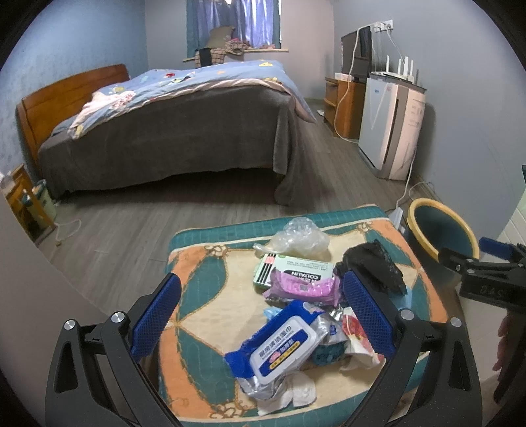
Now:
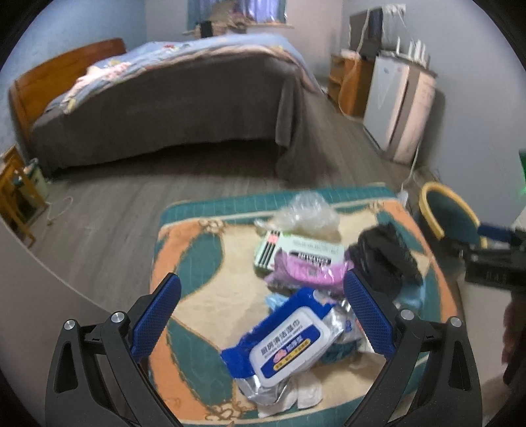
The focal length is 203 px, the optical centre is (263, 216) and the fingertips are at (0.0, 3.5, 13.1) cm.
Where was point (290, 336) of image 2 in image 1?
[283, 340]
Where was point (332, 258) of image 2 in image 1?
[322, 274]
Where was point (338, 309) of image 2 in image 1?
[323, 316]
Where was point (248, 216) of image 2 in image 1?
[247, 241]
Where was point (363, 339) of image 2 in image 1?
[348, 341]
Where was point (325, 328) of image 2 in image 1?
[312, 331]
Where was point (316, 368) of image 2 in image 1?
[308, 370]
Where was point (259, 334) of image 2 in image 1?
[258, 341]
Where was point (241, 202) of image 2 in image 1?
[241, 229]
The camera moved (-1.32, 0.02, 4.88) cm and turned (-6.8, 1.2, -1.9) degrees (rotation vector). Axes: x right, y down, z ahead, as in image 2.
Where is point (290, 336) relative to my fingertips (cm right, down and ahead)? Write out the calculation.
Match in image 1: (283, 340)
Lens distortion: too large to triangulate
Depth by eye ≈ 19.0 cm
Right of the camera ≈ 2.9 cm
Down from the camera ≈ 13.0 cm
From the fingertips = (right, down, depth) - fingertips = (2.9, 13.0, 19.0) - (0.0, 3.5, 13.1) = (2.9, 9.5, 5.9) cm
Would closing now pinch that exact spot? no
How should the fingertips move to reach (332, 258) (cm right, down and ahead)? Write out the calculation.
Match in image 1: (322, 274)
Lens distortion: small
Corrected for the turn = (322, 274) rotated by (6.8, -1.2, 1.9) degrees = (314, 250)
Shift in x = 314 - 332 = -18 px
Pixels from centre = 314 - 263 = 51 px
Depth = (focal length * move right - pixels from centre * move ahead) / shift = (203 * (-1.32) - 51 * 4.88) / (-18) = (-267.96 - 248.88) / (-18) = -516.84 / (-18) = 28.7 cm
Right of the camera ≈ 10.3 cm
Down from the camera ≈ 6.2 cm
From the fingertips = (right, down, depth) - fingertips = (10.3, 6.2, 28.7) - (0.0, 3.5, 13.1) = (10.3, 2.7, 15.6) cm
Would closing now pinch that exact spot? no
